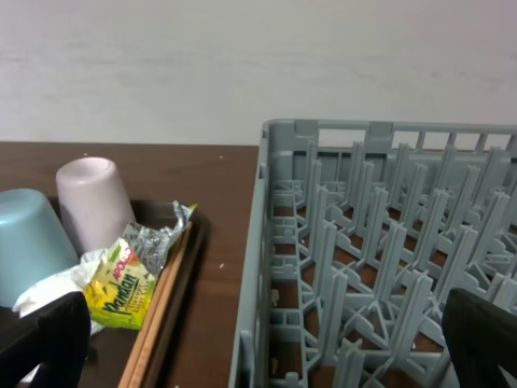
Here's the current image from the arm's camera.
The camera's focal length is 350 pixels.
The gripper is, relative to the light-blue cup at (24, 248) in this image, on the right.
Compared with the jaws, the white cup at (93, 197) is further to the left in the image.
